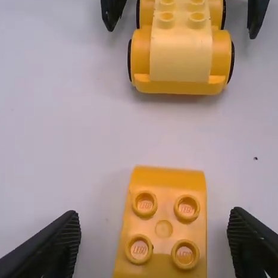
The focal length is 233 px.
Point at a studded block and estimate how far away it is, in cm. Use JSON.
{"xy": [164, 231], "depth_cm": 8.3}
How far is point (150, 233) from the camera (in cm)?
8.2
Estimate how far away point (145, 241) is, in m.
0.08
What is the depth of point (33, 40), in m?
0.18
